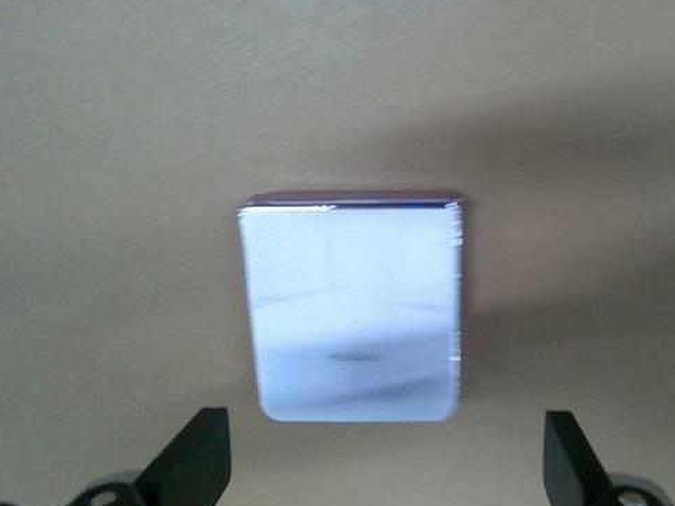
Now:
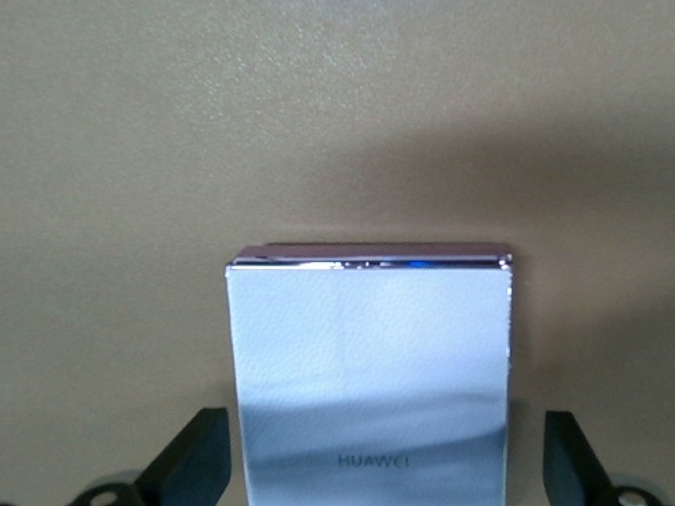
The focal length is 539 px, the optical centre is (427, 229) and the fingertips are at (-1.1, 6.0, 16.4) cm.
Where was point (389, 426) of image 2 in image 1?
[367, 329]
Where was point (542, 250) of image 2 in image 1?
[487, 197]
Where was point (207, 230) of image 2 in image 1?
[223, 183]
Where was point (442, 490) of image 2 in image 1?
[409, 381]
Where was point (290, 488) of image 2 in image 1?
[293, 380]
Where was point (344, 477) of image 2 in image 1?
[334, 371]
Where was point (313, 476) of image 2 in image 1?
[310, 369]
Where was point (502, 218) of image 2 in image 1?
[457, 172]
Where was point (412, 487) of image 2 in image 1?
[386, 378]
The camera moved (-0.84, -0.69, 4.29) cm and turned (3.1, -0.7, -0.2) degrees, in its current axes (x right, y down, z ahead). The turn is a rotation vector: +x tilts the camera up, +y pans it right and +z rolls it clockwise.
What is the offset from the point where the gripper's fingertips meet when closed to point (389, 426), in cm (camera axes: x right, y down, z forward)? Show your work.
In image 1: (367, 329)
Lens distortion: small
Corrected for the turn = (367, 329) rotated by (-3.1, 0.7, 0.2) degrees = (373, 359)
Disparity in y = 359 − 426 = -67 px
Pixels from centre = 359 − 229 = 130 px
Depth = (focal length × move down − pixels from centre × move ahead) / disparity = (539 × (-0.69) − 130 × 4.29) / (-67) = (-371.91 − 557.7) / (-67) = -929.61 / (-67) = 13.9 cm
Right of the camera = (x − centre x) × depth / focal length = (389 − 427) × 13.9 / 539 = -1.0 cm
Down from the camera = (y − centre y) × depth / focal length = (426 − 229) × 13.9 / 539 = 5.1 cm
From the fingertips = (right, down, depth) − fingertips = (-1.0, 5.1, 13.9) − (-1.1, 6.0, 16.4) = (0.1, -0.9, -2.5) cm
Between the fingers? maybe
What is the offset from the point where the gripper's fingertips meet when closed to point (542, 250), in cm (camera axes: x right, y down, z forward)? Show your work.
In image 1: (487, 197)
Lens distortion: small
Corrected for the turn = (487, 197) rotated by (-3.1, 0.7, 0.2) degrees = (494, 226)
Disparity in x = 494 − 542 = -48 px
Pixels from centre = 494 − 427 = 67 px
Depth = (focal length × move right − pixels from centre × move ahead) / disparity = (539 × (-0.84) − 67 × 4.29) / (-48) = (-452.76 − 287.43) / (-48) = -740.19 / (-48) = 15.4 cm
Right of the camera = (x − centre x) × depth / focal length = (542 − 427) × 15.4 / 539 = 3.3 cm
Down from the camera = (y − centre y) × depth / focal length = (250 − 229) × 15.4 / 539 = 0.6 cm
From the fingertips = (right, down, depth) − fingertips = (3.3, 0.6, 15.4) − (-1.1, 6.0, 16.4) = (4.4, -5.4, -1.0) cm
Between the fingers? no
